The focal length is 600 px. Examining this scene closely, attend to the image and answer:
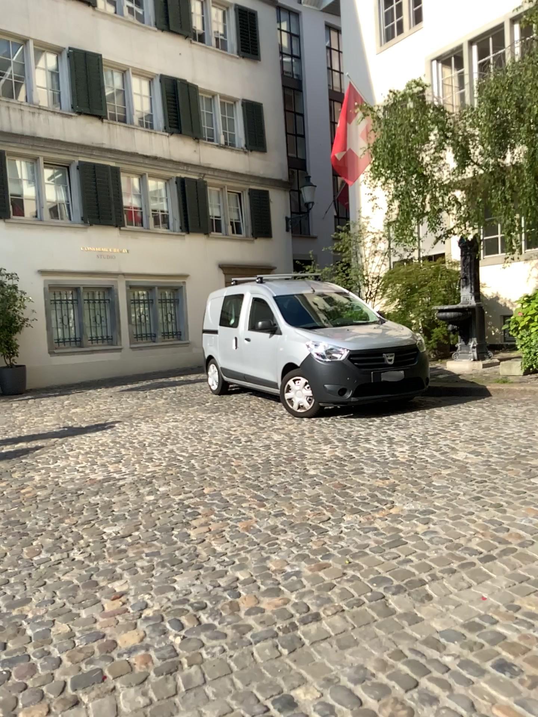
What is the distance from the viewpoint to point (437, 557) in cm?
305

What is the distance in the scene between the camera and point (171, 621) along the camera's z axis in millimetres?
2658

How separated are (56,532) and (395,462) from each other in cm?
254

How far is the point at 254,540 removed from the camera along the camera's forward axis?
3463mm

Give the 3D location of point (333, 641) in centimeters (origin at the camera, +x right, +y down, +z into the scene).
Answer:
(26, 116, 242)

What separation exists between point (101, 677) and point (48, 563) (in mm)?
1248

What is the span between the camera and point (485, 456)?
15.2 ft

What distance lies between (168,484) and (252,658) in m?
2.48

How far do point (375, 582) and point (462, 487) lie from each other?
1.40m

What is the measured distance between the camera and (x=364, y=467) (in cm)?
466

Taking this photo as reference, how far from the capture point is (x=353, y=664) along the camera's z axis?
2.27m

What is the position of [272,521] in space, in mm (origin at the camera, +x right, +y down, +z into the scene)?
(11, 1035, 3746)

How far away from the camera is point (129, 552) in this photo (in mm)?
3453

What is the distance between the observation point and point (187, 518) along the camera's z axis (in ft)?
12.9

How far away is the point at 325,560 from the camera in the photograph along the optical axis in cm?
313

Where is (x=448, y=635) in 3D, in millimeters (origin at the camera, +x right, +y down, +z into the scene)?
(714, 1120, 2387)
